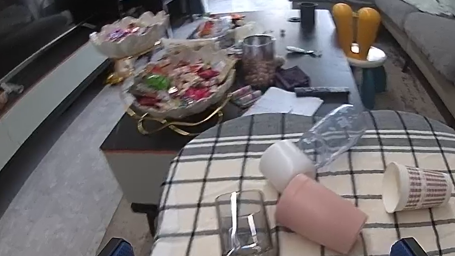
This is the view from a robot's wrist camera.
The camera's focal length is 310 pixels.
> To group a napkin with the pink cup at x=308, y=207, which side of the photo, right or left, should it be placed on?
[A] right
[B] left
A
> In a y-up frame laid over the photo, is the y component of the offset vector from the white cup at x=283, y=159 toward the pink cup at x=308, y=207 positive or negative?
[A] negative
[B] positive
A
